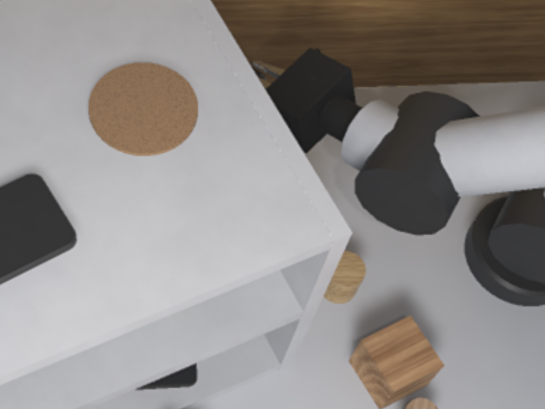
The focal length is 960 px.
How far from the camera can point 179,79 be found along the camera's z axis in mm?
800

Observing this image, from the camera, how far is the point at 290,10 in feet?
4.199

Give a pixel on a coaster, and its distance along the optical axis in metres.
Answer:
(143, 108), 0.781 metres

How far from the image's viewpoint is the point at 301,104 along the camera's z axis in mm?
994

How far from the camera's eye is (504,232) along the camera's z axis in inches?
39.46

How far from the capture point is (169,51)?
0.818 metres

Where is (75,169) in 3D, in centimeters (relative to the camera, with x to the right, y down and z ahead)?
(-15.5, -2.8, 74.9)

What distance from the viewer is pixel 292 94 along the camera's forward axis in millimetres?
1004

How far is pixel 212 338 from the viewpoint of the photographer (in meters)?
0.846

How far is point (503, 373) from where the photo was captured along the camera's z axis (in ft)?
3.415
